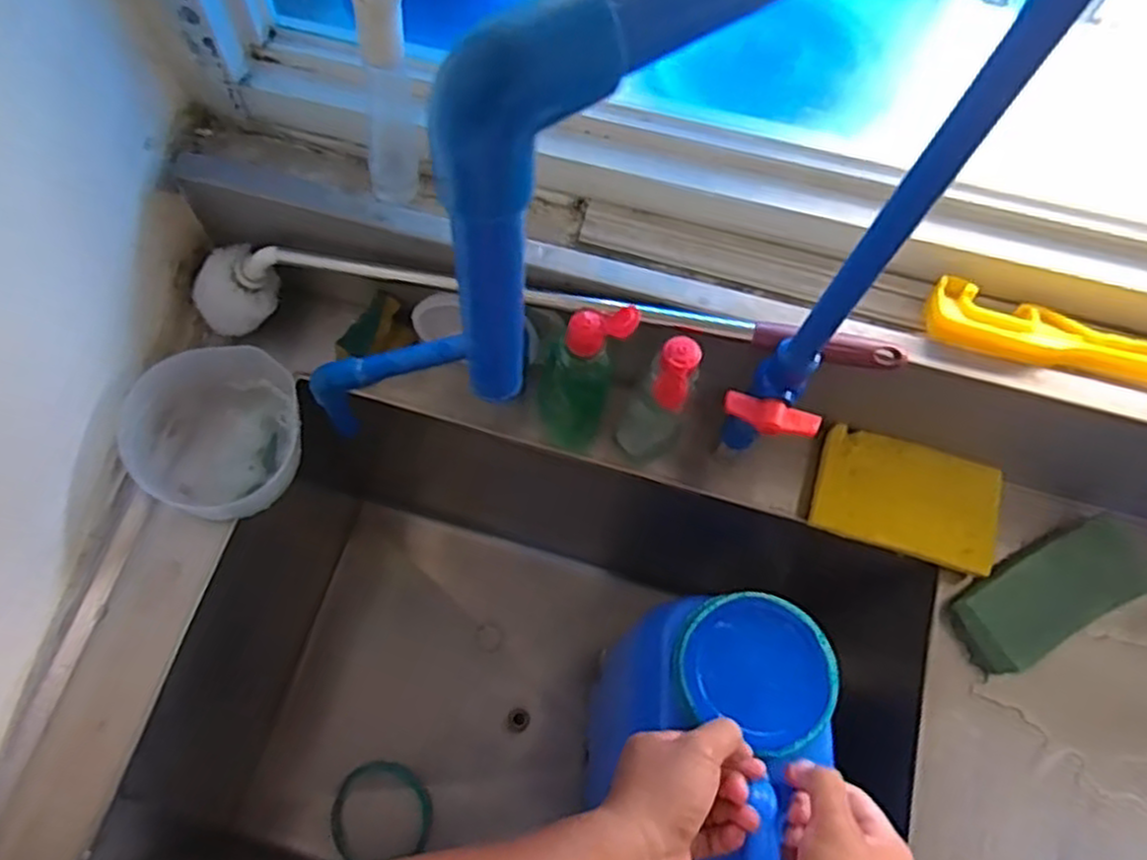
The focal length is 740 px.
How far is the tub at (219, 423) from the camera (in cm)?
66.1
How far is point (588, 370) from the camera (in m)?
0.600
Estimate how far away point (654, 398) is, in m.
0.592
